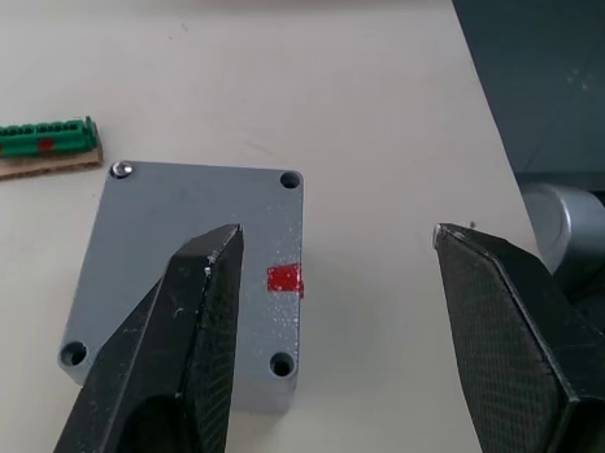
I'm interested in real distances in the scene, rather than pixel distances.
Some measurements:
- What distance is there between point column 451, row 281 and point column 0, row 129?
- 22.7 centimeters or so.
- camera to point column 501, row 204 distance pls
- Maybe 25.3 centimeters.
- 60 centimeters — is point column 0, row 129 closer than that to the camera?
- Yes.
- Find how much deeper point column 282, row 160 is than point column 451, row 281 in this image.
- Roughly 16.4 centimeters farther from the camera.
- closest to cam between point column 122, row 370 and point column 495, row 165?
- Point column 122, row 370 sits closer.
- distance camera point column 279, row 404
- That's 18.1 centimeters.
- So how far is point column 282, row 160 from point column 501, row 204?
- Straight line: 11.1 centimeters.
